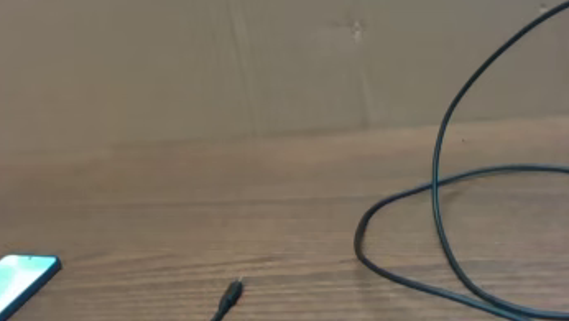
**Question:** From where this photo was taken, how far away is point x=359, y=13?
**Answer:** approx. 60 cm

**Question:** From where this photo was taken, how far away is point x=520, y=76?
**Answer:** approx. 57 cm

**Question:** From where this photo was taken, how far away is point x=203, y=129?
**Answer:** approx. 73 cm

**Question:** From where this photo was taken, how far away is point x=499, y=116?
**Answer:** approx. 60 cm

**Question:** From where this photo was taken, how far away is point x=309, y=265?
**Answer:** approx. 42 cm

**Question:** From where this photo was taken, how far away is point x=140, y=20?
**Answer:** approx. 69 cm

